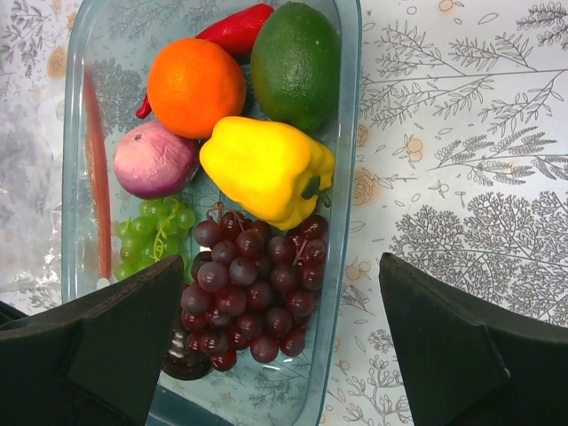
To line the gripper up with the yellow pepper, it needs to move 0.3 inches to the left.
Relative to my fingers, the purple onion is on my left.
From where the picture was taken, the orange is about 9.7 inches away.
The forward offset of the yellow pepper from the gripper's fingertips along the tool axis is 3.4 inches.
